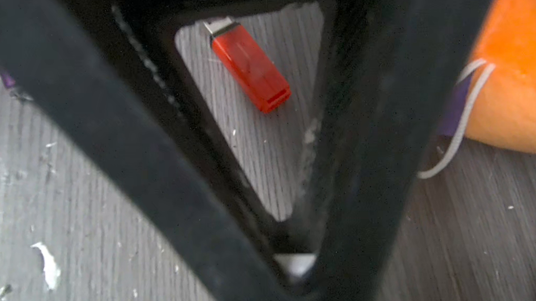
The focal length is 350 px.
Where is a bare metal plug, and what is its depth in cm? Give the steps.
Position in the image: (251, 68)
Edges: (231, 73), (263, 49)
Size in pixels = sqrt((263 - 231)^2 + (73 - 49)^2) = 40 px
Actual size ≈ 1.8 cm
Depth = focal length * actual size / size in pixels = 350 * 1.8 / 40 = 15.8 cm
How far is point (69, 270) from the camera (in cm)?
12.1
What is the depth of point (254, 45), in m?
0.159
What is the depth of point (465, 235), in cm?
15.9
